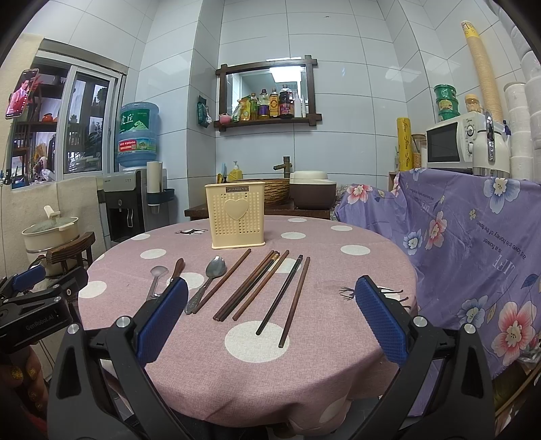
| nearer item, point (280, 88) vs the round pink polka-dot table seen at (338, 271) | The round pink polka-dot table seen at (338, 271) |
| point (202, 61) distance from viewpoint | 1088 mm |
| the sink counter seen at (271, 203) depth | 1092 mm |
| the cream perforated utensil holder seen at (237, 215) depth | 478 mm |
